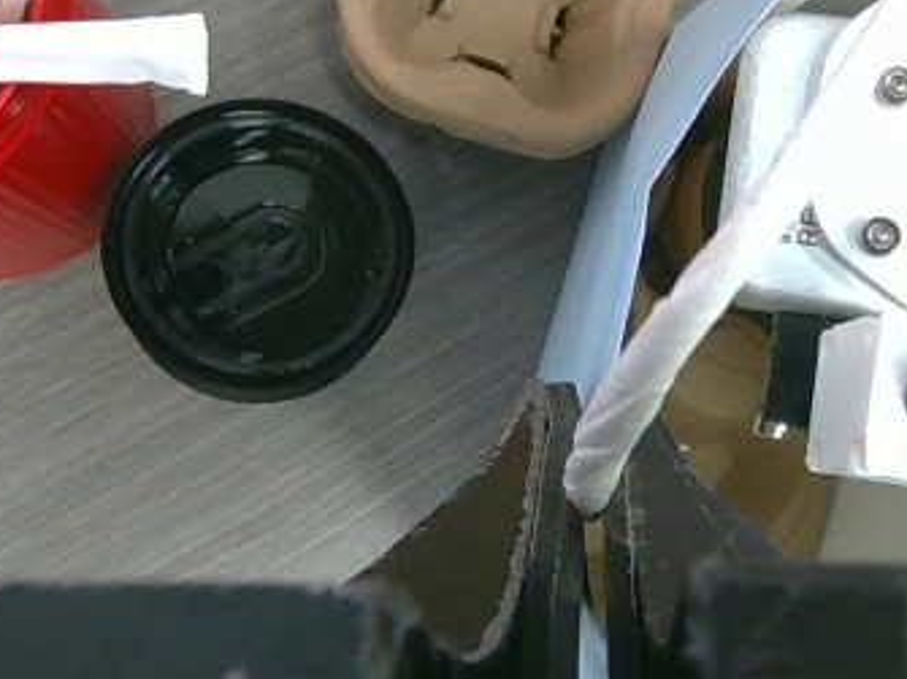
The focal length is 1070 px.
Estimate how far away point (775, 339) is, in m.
0.152
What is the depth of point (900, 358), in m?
0.132
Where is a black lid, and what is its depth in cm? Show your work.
Position in the image: (258, 228)
Edge pixels: (131, 165), (381, 332)
Size in pixels = √((381 - 131)² + (332 - 165)²) = 301 px
Physical size ≈ 8.6 cm
Depth = focal length · physical size / size in pixels = 1070 · 8.6 / 301 = 30.6 cm
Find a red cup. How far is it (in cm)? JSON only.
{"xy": [9, 204], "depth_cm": 26.3}
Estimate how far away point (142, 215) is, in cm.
30.6
